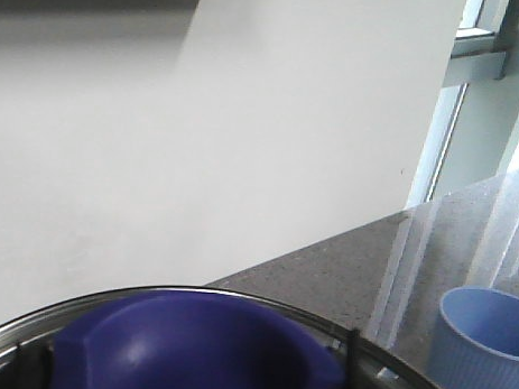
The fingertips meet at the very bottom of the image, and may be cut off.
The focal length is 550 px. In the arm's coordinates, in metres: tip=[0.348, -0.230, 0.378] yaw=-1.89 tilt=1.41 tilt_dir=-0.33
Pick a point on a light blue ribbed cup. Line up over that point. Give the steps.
Light blue ribbed cup: at (499, 377)
Where the gripper would land: (182, 383)
Offset right in the picture ≈ 0.222 m
Offset up in the picture ≈ 0.180 m
Picture right, in the arm's axes = (cos(yaw), sin(yaw)) = (cos(-1.89), sin(-1.89)) = (-0.314, -0.949)
Picture up, in the arm's axes = (-sin(yaw), cos(yaw)) = (0.949, -0.314)
Move = offset right × picture right + offset up × picture up = 0.222 × (-0.314, -0.949) + 0.180 × (0.949, -0.314) = (0.101, -0.267) m
Target = tip + move = (0.348, -0.230) + (0.101, -0.267) = (0.449, -0.497) m
Distance to move = √(0.101² + (-0.267)²) = 0.285 m
Lined up before moving (within 0.02 m)? 0.285 ≥ 0.02, so no
